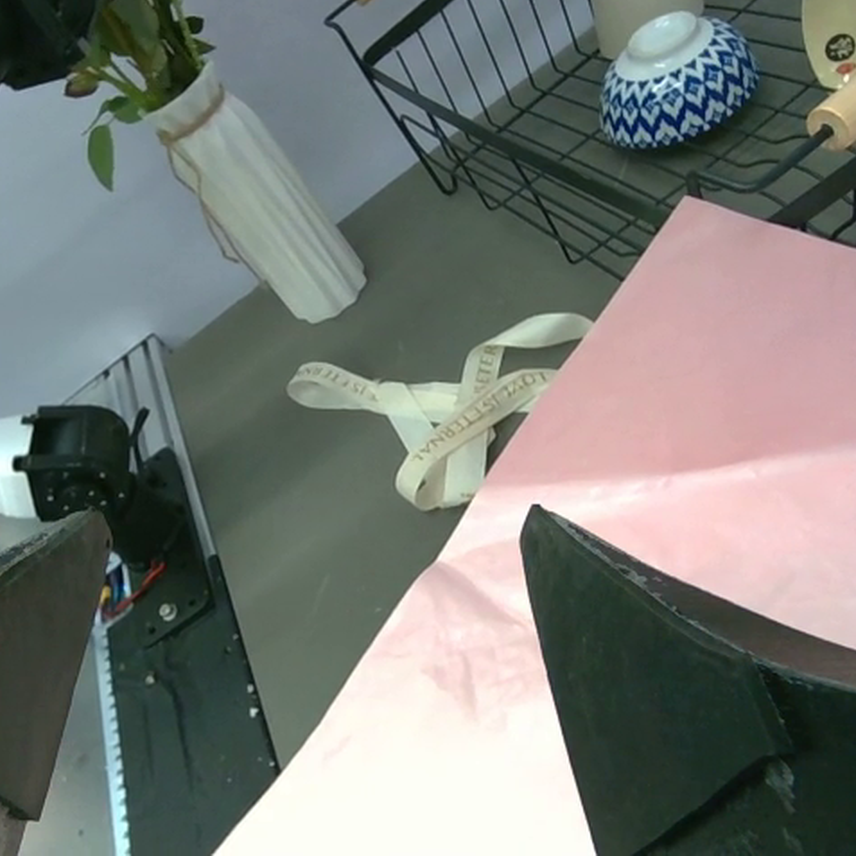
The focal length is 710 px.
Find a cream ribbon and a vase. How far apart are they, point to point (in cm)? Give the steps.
Cream ribbon: at (442, 420), depth ≈ 52.3 cm
Vase: at (266, 219), depth ≈ 59.0 cm
Offset in the image plane ≈ 21.8 cm
Depth offset = 59.0 − 52.3 = 6.7 cm
Total distance = √(offset in the image plane² + depth offset²) = √(21.8² + 6.7²) = 22.8 cm
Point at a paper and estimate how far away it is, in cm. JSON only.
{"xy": [720, 433], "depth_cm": 37.3}
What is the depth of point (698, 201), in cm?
28.3
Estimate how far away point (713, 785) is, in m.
0.08
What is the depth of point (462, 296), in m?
0.59
